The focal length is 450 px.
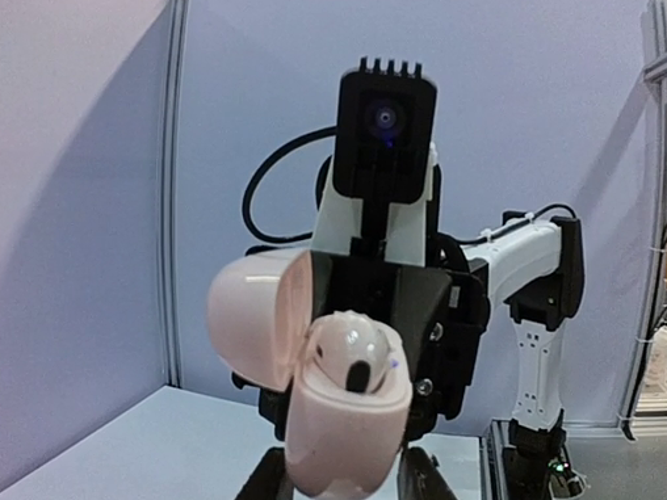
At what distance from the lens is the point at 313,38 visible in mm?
835

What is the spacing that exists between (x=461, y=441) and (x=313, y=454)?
0.83 meters

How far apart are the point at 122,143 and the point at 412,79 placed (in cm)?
80.8

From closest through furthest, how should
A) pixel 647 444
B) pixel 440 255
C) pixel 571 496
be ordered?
pixel 440 255 < pixel 571 496 < pixel 647 444

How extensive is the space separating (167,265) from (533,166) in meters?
0.81

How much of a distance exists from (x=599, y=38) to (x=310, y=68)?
0.58 metres

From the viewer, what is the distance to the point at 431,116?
157mm

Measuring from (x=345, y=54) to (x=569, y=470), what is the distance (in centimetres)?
87.6

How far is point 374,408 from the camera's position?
6.3 centimetres

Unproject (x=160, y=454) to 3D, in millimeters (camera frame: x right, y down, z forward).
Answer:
(-304, 361, 693)

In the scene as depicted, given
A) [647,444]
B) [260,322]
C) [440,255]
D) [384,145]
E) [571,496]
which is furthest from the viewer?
[647,444]

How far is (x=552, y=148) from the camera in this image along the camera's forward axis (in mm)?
750

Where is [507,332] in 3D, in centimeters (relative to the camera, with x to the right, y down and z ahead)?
(33.7, 16.3, 81.6)

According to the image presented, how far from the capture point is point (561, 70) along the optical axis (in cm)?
72.1

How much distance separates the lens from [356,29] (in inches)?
31.91

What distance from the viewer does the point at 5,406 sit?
54.3 centimetres

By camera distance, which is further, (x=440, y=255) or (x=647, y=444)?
(x=647, y=444)

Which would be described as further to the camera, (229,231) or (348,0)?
(229,231)

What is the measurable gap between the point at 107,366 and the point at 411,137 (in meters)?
0.84

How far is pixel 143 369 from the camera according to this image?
0.92 m

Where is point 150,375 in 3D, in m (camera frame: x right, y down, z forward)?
(-0.419, 0.290, 0.942)

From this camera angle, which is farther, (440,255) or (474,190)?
(474,190)

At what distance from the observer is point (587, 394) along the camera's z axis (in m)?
0.79
